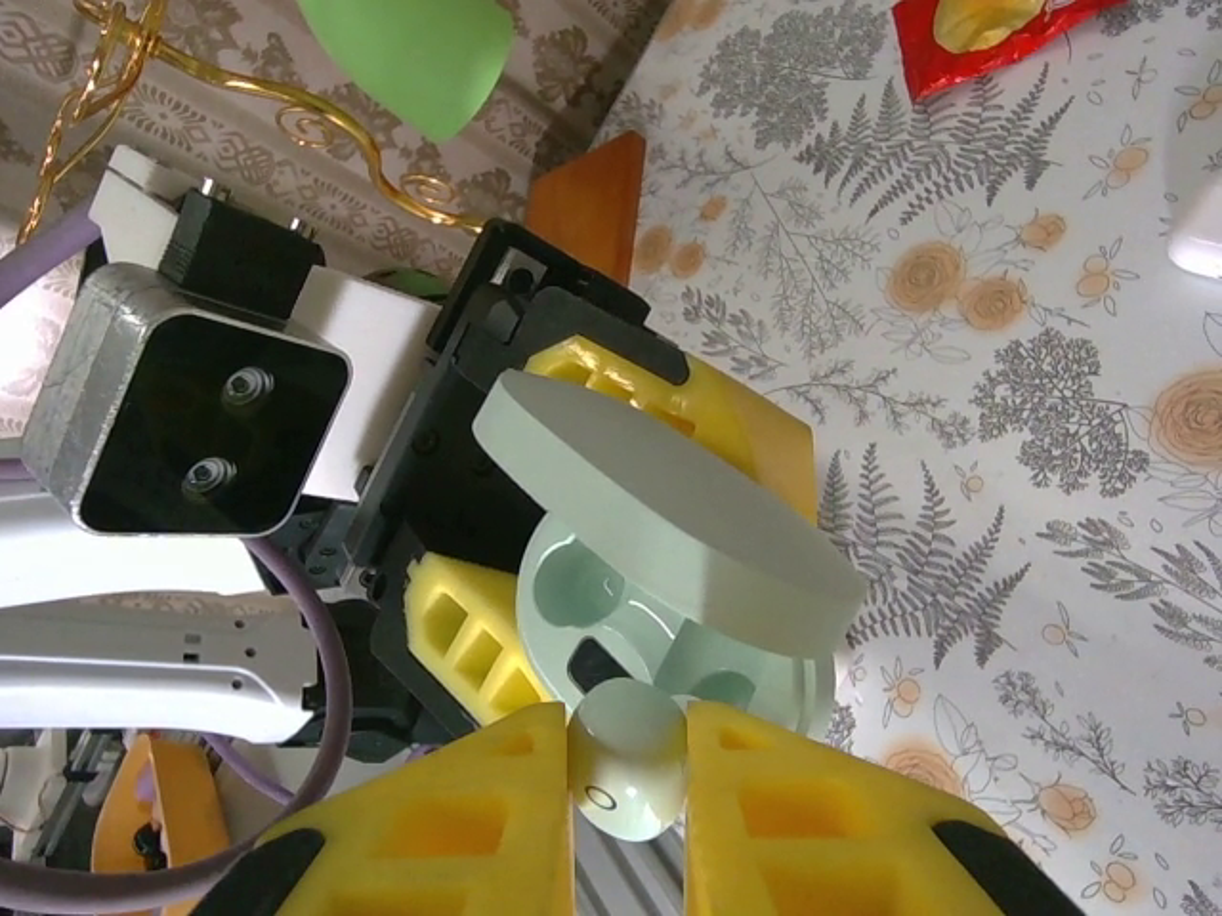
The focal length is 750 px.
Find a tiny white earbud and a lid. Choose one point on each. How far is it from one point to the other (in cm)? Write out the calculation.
Tiny white earbud: at (631, 726), depth: about 8.6 cm
Lid: at (684, 525), depth: about 7.9 cm
Gap in the image plane: about 2.5 cm
Depth gap = 8.6 - 7.9 = 0.7 cm
Total distance = sqrt(gap in the image plane^2 + depth gap^2) = sqrt(2.5^2 + 0.7^2) = 2.6 cm
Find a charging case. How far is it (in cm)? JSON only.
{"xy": [669, 573], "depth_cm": 7.8}
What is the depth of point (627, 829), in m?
0.087
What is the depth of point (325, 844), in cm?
6.1
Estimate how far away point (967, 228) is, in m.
0.382
